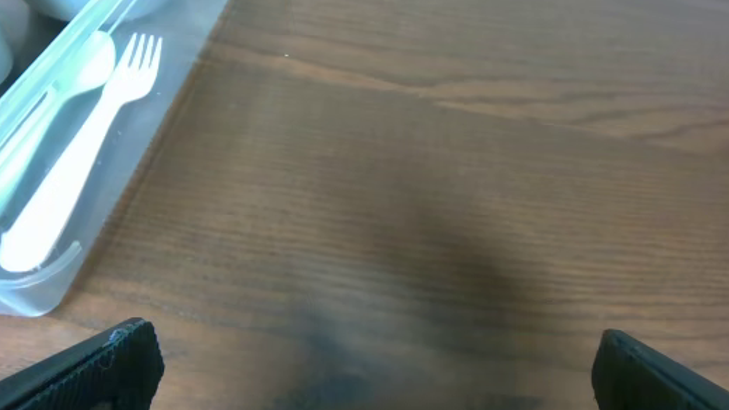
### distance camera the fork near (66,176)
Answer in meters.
0.226 meters.

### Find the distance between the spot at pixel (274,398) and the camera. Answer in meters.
0.188 meters.

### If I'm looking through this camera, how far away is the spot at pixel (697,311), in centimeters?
24.1 centimeters.

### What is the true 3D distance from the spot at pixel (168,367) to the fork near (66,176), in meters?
0.112 meters.

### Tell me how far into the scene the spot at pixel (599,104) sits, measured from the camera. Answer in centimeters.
33.0 centimeters.

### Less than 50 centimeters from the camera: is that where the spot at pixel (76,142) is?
Yes.

